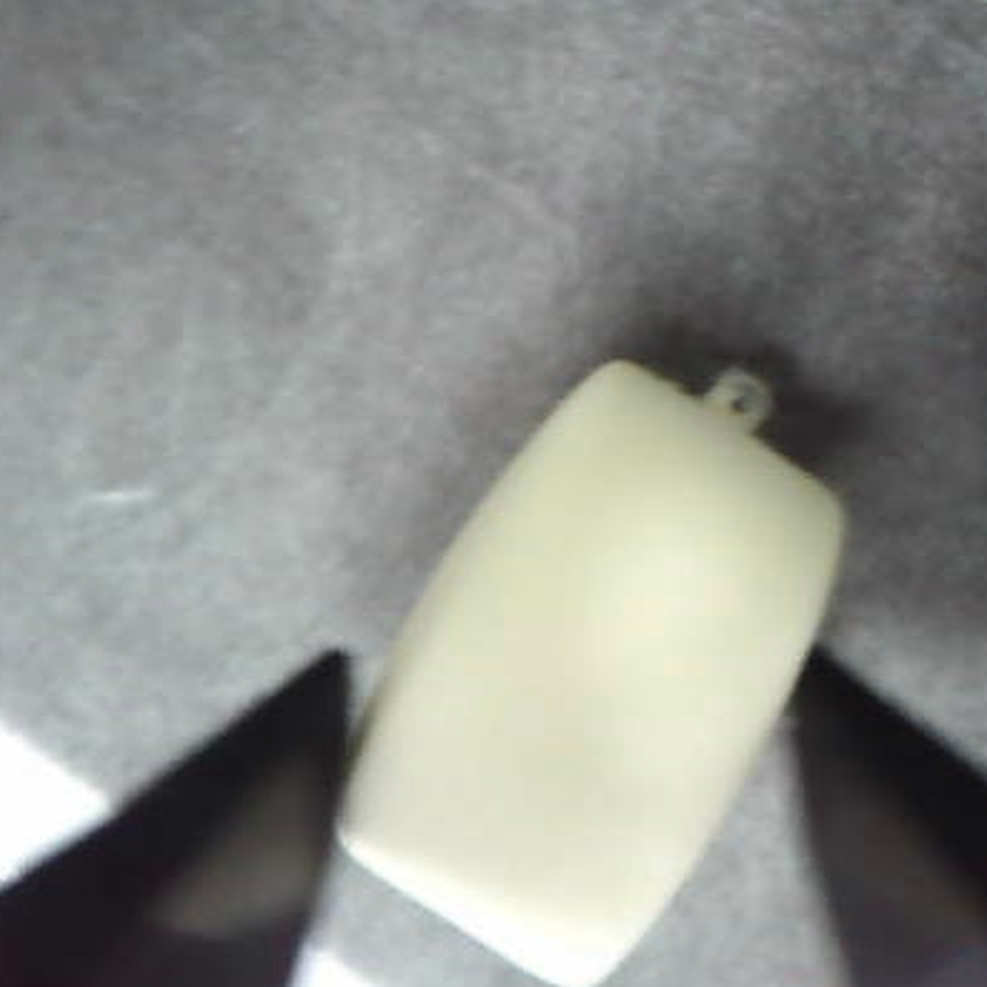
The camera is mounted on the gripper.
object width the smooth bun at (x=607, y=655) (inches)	1.5
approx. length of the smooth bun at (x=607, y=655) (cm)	6.4
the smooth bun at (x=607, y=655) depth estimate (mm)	104
